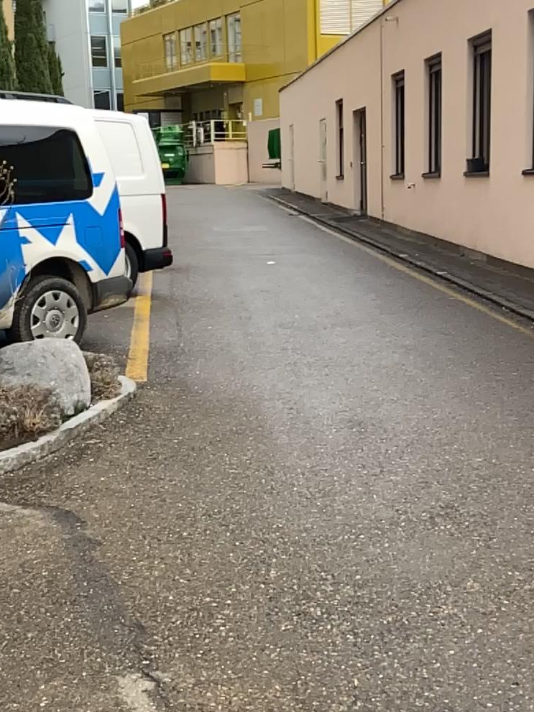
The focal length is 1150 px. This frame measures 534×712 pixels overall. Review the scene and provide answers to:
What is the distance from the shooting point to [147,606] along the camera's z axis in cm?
384

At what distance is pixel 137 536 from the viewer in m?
4.50

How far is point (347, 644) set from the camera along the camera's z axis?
3566mm

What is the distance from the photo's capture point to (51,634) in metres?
3.63

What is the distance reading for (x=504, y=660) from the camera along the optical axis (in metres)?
3.46

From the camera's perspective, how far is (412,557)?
14.0 feet
